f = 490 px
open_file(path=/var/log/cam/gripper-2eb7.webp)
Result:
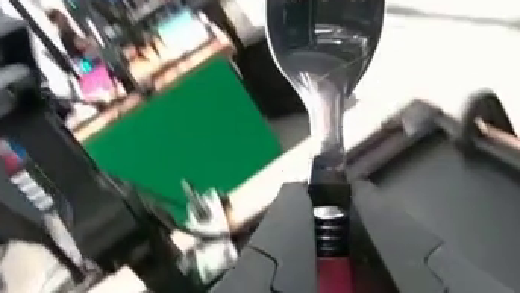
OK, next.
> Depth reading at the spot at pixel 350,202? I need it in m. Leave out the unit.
0.10
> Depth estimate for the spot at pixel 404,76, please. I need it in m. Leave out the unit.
2.75
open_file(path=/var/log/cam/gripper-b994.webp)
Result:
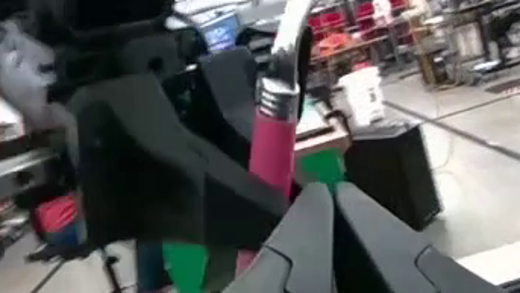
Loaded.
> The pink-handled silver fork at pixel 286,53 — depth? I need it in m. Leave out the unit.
0.14
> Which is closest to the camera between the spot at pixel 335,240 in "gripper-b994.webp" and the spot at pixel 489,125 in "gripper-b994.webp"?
spot at pixel 335,240 in "gripper-b994.webp"
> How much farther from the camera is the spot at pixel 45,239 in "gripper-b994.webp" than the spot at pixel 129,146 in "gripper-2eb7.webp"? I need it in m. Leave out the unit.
0.65
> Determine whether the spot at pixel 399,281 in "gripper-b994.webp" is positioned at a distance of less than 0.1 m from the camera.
yes
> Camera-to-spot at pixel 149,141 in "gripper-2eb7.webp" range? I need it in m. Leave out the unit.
1.77
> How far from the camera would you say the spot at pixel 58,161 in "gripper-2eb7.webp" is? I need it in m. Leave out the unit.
0.50
